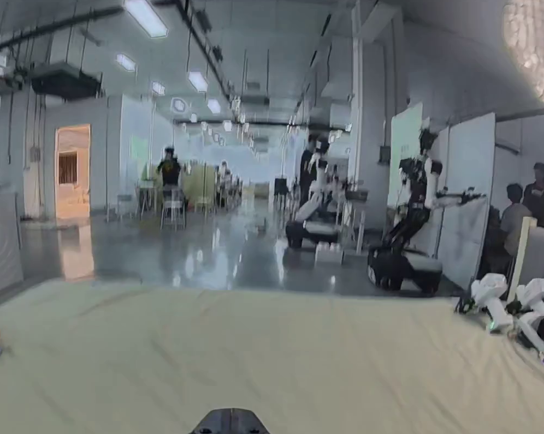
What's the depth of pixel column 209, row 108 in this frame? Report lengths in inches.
292.8
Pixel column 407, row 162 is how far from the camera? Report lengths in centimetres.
278.5
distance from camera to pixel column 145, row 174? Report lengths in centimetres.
691.1
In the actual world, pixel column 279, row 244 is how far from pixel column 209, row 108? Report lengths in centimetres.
460.3
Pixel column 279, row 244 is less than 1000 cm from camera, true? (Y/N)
Y.
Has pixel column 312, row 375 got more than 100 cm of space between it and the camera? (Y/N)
N.
